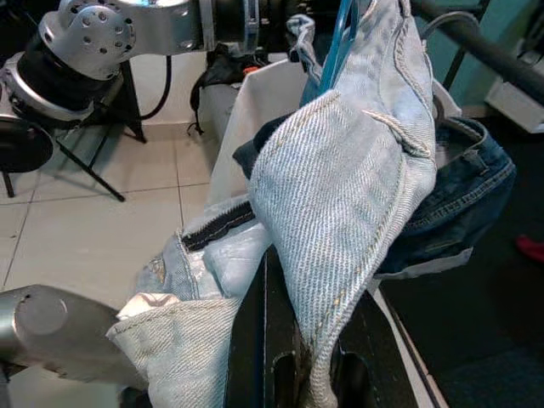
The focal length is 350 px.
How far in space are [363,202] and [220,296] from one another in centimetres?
6.8

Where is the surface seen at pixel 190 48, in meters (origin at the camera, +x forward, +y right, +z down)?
(0.273, -0.065, -0.121)

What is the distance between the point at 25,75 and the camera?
0.272 m

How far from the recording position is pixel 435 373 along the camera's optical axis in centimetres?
93.7

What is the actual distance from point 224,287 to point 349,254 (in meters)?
0.067

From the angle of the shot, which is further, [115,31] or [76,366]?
[76,366]

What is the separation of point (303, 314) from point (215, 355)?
0.044 metres

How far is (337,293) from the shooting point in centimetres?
6.7

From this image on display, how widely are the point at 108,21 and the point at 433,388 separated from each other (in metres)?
1.082

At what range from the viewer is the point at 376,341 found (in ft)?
0.215

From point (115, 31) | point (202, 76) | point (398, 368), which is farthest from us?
point (202, 76)

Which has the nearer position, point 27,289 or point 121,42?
point 121,42

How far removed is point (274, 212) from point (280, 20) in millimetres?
240

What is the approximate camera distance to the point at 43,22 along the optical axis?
0.256 meters

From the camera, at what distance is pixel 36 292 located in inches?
16.02

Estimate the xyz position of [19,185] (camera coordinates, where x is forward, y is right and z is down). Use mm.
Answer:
(1355, -1005, -57)

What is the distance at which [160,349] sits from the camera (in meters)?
0.108

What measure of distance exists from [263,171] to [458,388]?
1.103 meters

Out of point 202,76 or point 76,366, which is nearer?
point 76,366

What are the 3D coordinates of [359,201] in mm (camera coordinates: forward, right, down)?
(88, 22, 0)

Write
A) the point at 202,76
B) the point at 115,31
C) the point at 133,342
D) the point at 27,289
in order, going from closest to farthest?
the point at 133,342
the point at 115,31
the point at 27,289
the point at 202,76

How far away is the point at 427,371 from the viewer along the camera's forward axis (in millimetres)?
942

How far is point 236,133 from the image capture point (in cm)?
54.3
